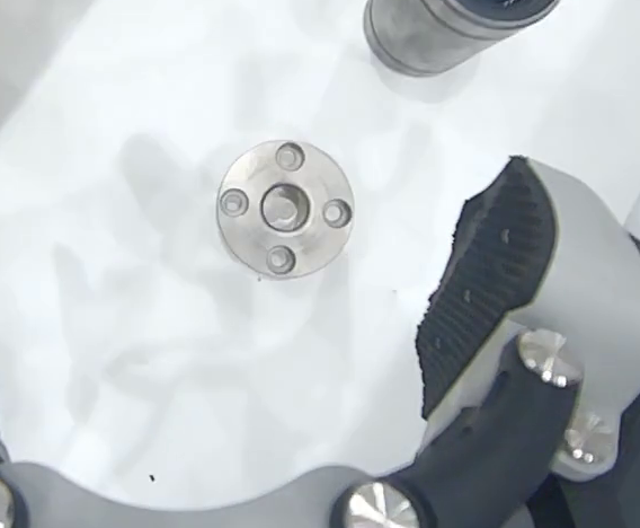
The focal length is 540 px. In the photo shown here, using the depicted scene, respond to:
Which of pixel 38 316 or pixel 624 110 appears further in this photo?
pixel 624 110

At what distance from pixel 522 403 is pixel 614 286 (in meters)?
0.023

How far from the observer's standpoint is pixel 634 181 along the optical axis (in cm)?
28.3

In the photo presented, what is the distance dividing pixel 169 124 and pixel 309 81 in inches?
2.67

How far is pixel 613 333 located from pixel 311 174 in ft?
0.515

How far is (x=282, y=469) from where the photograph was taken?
0.259 metres

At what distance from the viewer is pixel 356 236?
256mm

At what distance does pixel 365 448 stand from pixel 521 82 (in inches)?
7.24

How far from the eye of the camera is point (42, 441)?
23.4 centimetres

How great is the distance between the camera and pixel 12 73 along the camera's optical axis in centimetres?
21.3

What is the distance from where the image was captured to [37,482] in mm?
64

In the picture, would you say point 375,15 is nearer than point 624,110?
Yes

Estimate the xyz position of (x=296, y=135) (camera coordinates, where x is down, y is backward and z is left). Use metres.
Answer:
(-0.057, -0.245, 0.011)

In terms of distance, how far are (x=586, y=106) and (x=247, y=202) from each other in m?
0.174

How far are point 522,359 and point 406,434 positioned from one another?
0.197m

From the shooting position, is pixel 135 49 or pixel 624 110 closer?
pixel 135 49

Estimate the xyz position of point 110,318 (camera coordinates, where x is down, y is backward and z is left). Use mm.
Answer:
(26, -235, 93)

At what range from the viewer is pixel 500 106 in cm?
26.5

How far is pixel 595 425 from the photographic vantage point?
89 mm

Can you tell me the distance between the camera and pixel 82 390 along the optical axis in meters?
0.235

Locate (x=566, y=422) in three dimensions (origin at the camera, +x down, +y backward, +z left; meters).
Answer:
(0.021, -0.082, -0.032)
